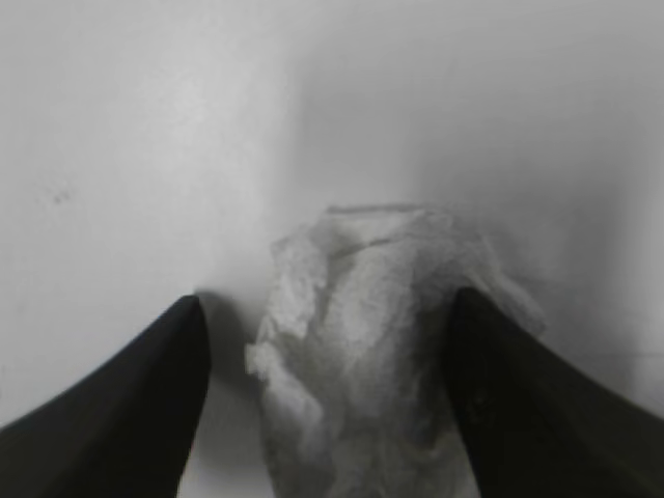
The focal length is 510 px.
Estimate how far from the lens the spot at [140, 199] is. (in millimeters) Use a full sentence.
The depth of the spot at [140, 199] is 104 millimetres.
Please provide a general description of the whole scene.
The photograph shows a wrinkled, pale, paper-like or cloth-like item between two dark gripper fingers at the lower edge. The background is a plain, light surface with soft shadows and a faint mark on the left. The image is somewhat blurred and appears almost entirely in shades of grey.
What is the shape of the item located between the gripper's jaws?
It has an irregular, crumpled shape with creased and uneven edges.
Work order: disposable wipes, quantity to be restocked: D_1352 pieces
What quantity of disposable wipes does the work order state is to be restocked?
The quantity to be restocked is D_1352 pieces.
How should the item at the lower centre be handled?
Gently, with a light grip.
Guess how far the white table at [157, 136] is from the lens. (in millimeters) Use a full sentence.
The z-distance from the camera to the white table at [157, 136] is 101 millimetres.
